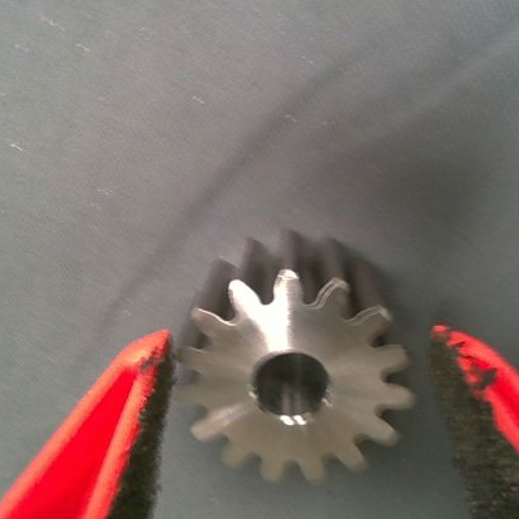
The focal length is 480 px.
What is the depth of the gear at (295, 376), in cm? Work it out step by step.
True size ≈ 4.2 cm
Edges: (295, 272), (295, 461)
Size in pixels = 461 - 272 = 189 px
Depth = focal length × true size / size in pixels = 480 × 4.2 / 189 = 10.7 cm
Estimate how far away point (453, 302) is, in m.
0.126
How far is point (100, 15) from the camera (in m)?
0.113
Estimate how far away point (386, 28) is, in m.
0.109
